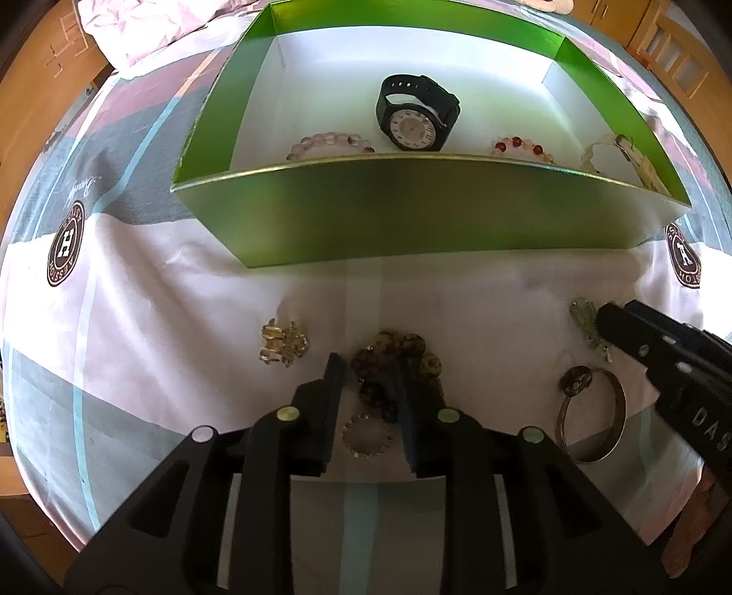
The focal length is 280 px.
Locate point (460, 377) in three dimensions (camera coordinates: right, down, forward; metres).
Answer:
(0.044, 0.040, 0.123)

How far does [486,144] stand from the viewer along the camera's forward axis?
163 mm

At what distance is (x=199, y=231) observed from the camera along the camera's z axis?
0.465ft

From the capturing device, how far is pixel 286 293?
132mm

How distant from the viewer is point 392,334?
12.6 cm

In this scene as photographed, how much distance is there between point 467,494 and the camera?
0.049 metres

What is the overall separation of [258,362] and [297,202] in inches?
3.06

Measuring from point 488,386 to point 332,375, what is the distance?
76 mm

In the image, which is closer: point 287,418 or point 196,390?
point 287,418

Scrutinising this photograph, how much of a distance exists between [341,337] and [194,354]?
0.078 m

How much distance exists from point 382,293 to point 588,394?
137 millimetres

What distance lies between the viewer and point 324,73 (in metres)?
0.184

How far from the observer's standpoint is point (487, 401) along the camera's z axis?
119 mm

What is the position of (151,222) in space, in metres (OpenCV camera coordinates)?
(-0.145, -0.047, 0.145)

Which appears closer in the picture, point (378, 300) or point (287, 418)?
point (287, 418)

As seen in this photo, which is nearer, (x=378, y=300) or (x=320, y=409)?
(x=320, y=409)

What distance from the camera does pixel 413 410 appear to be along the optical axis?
0.082 m

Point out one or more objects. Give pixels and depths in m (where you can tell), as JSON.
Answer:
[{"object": "small silver ring", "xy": [367, 433]}, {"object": "black watch", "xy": [417, 121], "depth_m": 0.135}, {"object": "pink bead bracelet", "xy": [330, 140]}, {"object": "bangle", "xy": [590, 417]}, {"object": "brown bead bracelet", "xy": [394, 350]}, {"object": "gold trinket", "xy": [284, 343], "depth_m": 0.118}]
